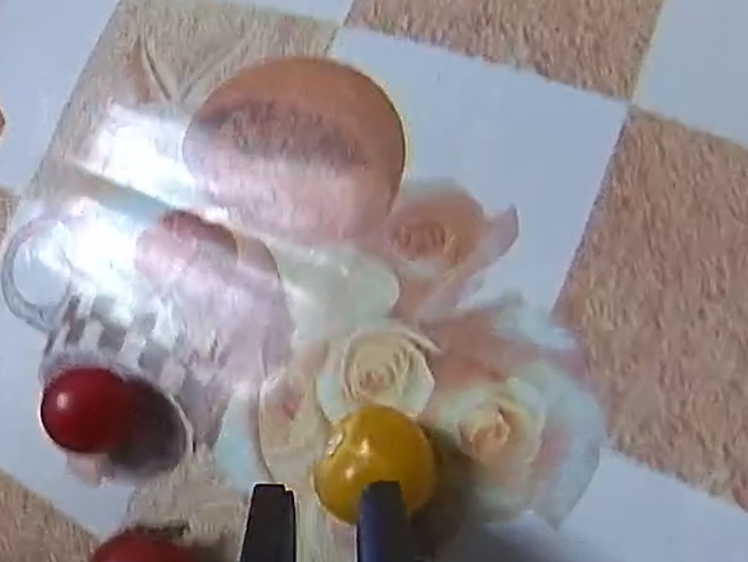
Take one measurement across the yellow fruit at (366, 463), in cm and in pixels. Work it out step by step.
Real size ≈ 2.2 cm
Edge pixels: (313, 472), (436, 452)
Size in pixels = √((436 − 313)² + (472 − 452)²) = 125 px
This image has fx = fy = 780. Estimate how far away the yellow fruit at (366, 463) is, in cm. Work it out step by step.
Depth = focal length × real size ÷ size in pixels = 780 × 2.2 ÷ 125 = 13.7 cm
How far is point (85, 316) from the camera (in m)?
0.177
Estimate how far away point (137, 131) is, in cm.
18.2
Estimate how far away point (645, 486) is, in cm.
12.9
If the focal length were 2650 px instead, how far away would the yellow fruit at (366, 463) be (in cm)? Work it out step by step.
Depth = focal length × real size ÷ size in pixels = 2650 × 2.2 ÷ 125 = 46.6 cm
